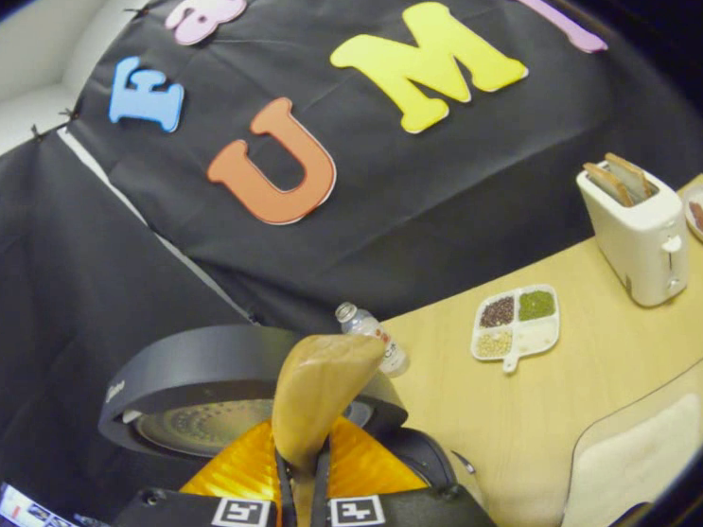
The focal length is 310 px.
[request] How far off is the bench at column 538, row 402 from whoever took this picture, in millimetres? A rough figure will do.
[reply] 320 millimeters
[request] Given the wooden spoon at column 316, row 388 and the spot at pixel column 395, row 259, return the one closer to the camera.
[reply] the wooden spoon at column 316, row 388
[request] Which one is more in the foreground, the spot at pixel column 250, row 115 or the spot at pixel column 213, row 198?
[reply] the spot at pixel column 250, row 115
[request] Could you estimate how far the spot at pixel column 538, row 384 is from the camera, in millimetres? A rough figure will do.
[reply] 347 millimeters
